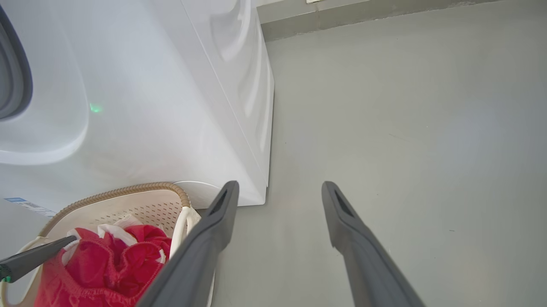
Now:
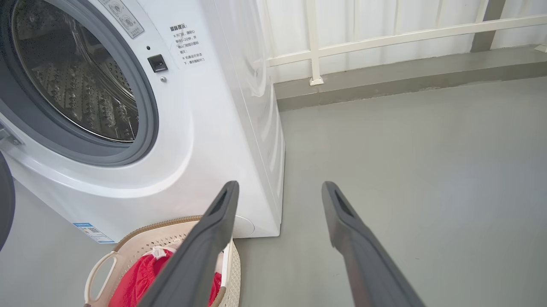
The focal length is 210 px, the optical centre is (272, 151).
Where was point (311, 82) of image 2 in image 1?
[308, 0]
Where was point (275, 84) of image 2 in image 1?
[260, 8]
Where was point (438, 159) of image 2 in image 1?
[478, 95]
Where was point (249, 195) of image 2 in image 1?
[210, 154]
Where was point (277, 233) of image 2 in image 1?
[261, 202]
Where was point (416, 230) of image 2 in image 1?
[449, 192]
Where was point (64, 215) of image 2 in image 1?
out of view
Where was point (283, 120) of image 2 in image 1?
[271, 52]
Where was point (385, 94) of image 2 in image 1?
[404, 12]
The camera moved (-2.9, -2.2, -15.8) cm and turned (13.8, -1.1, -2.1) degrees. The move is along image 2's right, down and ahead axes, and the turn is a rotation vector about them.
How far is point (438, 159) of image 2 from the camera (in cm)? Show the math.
Match in image 1: (478, 95)
Lens distortion: too large to triangulate
Depth by eye ≈ 59.5 cm
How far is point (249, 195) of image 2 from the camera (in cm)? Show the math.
Match in image 1: (210, 154)
Lens distortion: small
Corrected for the turn = (210, 154) rotated by (-13.8, 1.1, 2.1) degrees = (211, 203)
Disparity in x = 211 − 249 = -38 px
Pixels from centre = 211 − 272 = -61 px
Depth = (focal length × move right − pixels from centre × move ahead) / disparity = (210 × (-2.9) − (-61) × (-15.8)) / (-38) = (-609 − 963.8) / (-38) = -1572.8 / (-38) = 41.4 cm
